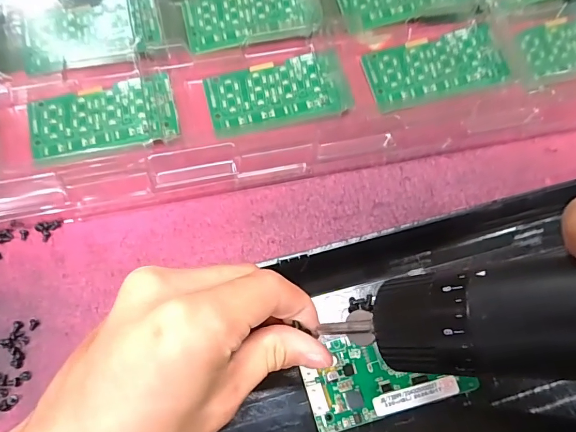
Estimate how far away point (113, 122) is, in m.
0.265
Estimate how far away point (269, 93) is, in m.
0.277
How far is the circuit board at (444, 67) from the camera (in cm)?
28.6
